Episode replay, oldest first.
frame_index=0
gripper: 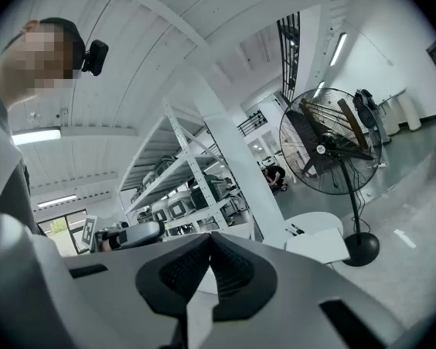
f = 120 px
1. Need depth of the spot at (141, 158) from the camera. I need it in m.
The spot at (141, 158) has a depth from the camera of 1.2 metres.
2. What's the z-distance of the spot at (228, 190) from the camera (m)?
The z-distance from the camera to the spot at (228, 190) is 1.1 metres.
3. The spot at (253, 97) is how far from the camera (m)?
The camera is separated from the spot at (253, 97) by 5.4 metres.
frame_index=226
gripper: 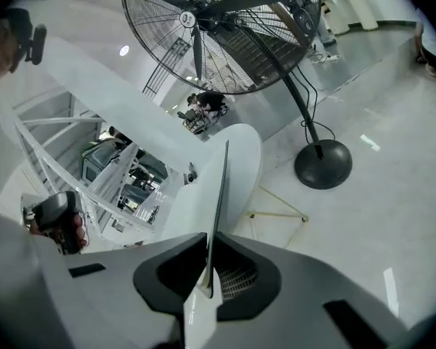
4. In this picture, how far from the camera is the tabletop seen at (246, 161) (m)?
Relative to the camera, the tabletop seen at (246, 161) sits at a depth of 0.2 metres.
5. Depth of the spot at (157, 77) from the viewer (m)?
From the lens, the spot at (157, 77) is about 4.1 metres away.
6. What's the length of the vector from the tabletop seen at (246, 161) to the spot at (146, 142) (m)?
Going straight from the tabletop seen at (246, 161) to the spot at (146, 142) covers 0.7 metres.
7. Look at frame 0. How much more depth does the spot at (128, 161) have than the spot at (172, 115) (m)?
Relative to the camera, the spot at (128, 161) is deeper than the spot at (172, 115) by 1.9 metres.
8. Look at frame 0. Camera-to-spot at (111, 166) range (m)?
From the look of it, the spot at (111, 166) is 2.4 metres from the camera.
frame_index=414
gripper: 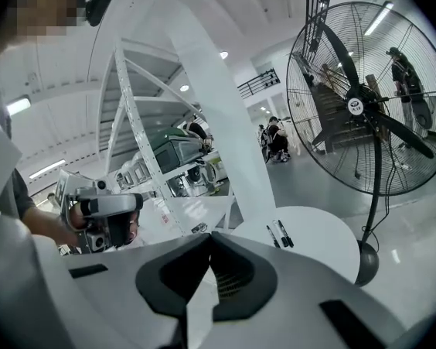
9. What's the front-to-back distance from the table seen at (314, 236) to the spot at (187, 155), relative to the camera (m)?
The additional distance from the camera to the spot at (187, 155), beyond the table seen at (314, 236), is 0.3 metres.
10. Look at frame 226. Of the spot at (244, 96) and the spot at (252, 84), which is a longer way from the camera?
Between the spot at (244, 96) and the spot at (252, 84), the one lying at greater depth is the spot at (244, 96).
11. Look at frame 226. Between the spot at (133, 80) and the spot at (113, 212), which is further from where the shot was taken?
In terms of distance to the camera, between the spot at (113, 212) and the spot at (133, 80) the larger belongs to the spot at (133, 80).
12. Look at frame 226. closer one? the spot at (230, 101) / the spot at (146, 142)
Between the spot at (146, 142) and the spot at (230, 101), the nearer to the camera turns out to be the spot at (146, 142).
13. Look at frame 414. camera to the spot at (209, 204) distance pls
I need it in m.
The estimated depth of the spot at (209, 204) from the camera is 1.0 metres.
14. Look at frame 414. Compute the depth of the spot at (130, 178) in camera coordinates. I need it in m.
The distance from the camera to the spot at (130, 178) is 1.0 metres.
